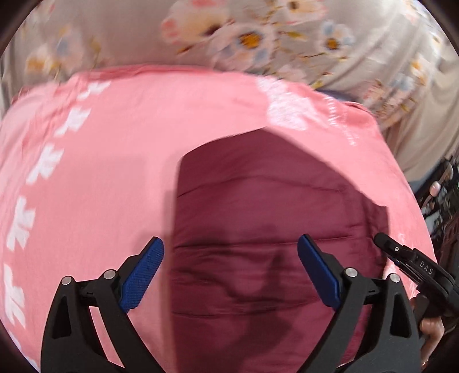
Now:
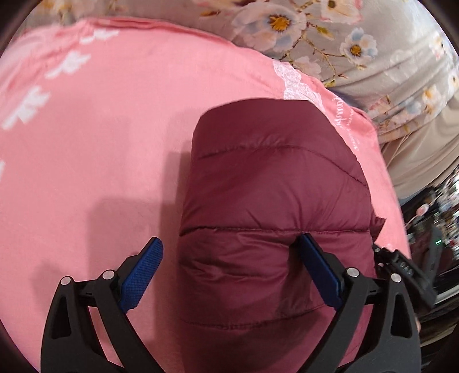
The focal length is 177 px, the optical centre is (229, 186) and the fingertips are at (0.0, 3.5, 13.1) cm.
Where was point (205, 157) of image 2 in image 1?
[185, 194]
